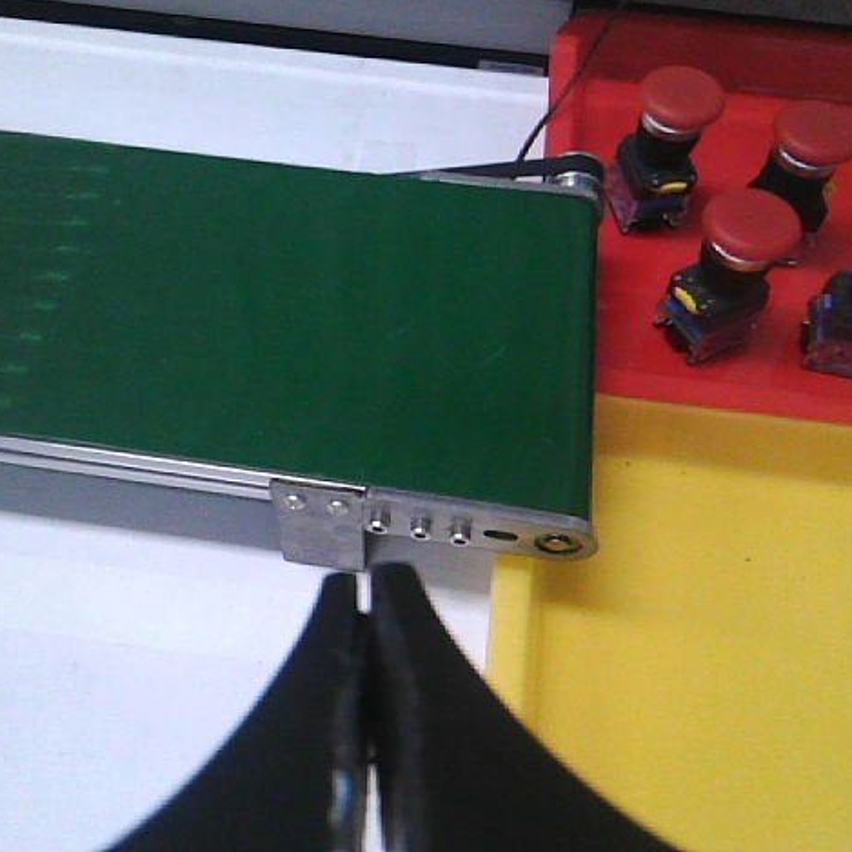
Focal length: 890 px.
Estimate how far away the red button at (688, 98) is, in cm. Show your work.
Physical size ≈ 3.5 cm
Edge pixels: (642, 98), (723, 98)
Size in pixels = 723 - 642 = 81 px
Depth = focal length * physical size / size in pixels = 890 * 3.5 / 81 = 38.5 cm
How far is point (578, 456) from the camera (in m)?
0.31
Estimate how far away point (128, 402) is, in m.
0.32
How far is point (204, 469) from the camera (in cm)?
31.1
